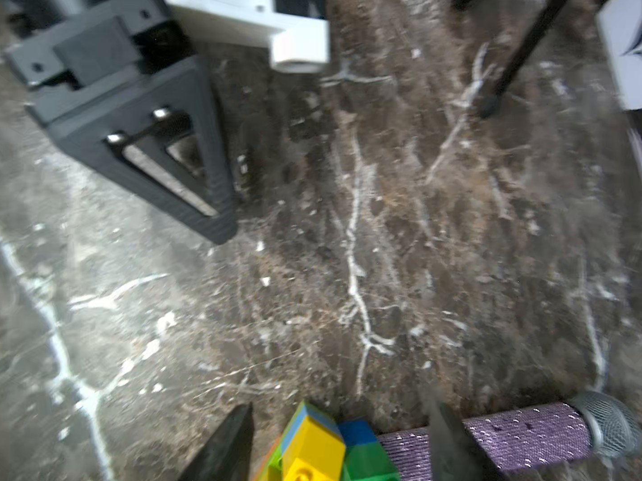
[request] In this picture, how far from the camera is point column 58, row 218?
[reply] 24.5 cm
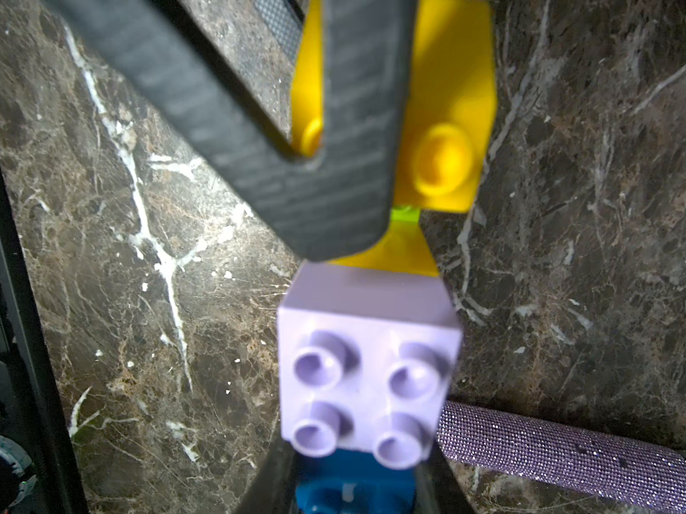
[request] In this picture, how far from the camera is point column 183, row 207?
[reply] 21.0 cm
